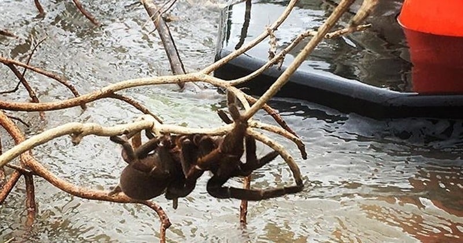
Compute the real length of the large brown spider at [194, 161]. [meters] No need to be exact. About 0.12 m
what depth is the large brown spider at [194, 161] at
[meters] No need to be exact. About 0.69 m
